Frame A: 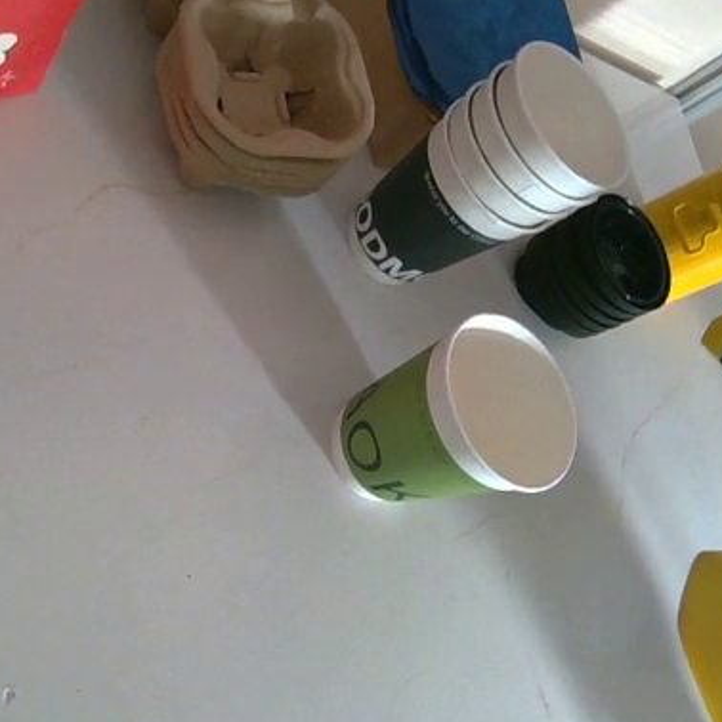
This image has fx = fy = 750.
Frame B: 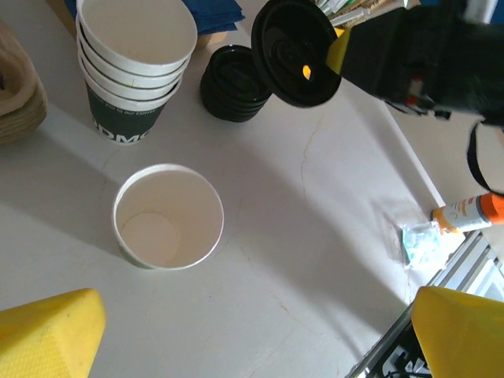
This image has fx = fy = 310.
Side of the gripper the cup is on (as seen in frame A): right
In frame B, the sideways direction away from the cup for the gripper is right.
